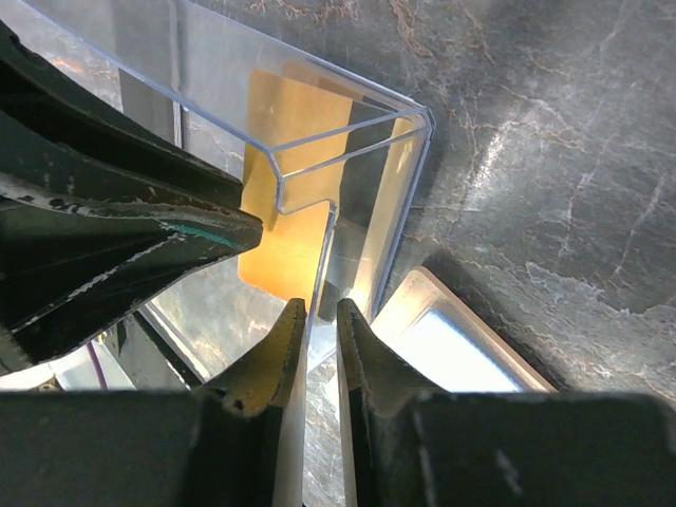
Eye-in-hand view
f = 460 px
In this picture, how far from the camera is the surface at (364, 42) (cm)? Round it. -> 14 cm.
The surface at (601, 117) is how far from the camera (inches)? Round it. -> 4 in.
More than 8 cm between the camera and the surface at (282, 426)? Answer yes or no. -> No.
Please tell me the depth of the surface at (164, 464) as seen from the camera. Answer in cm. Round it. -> 3 cm.
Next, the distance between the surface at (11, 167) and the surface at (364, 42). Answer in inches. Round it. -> 4 in.
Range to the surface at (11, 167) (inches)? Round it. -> 3 in.
